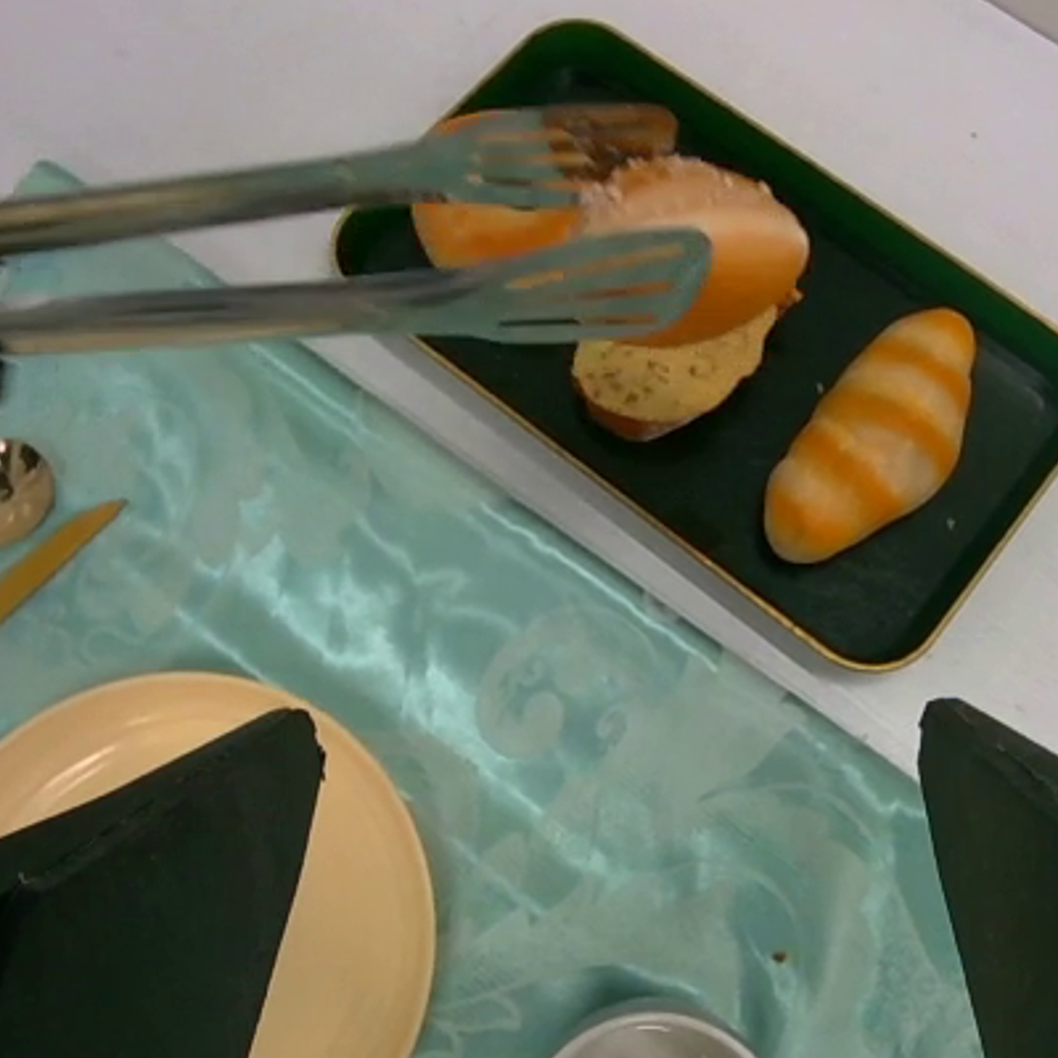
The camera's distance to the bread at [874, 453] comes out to forty-two centimetres.
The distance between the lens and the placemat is forty-one centimetres.
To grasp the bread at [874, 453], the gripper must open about six centimetres.
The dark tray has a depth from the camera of forty-four centimetres.
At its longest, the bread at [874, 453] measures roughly thirteen centimetres.
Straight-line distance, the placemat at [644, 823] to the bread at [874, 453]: seventeen centimetres.
